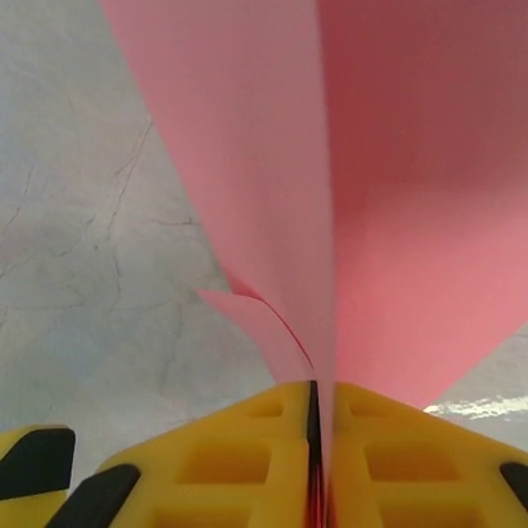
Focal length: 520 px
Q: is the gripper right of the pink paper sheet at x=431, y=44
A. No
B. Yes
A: A
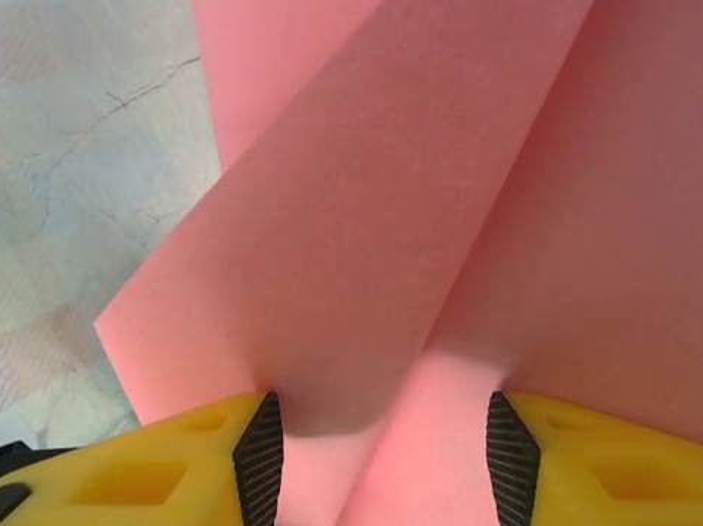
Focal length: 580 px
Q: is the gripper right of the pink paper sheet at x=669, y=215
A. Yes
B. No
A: B
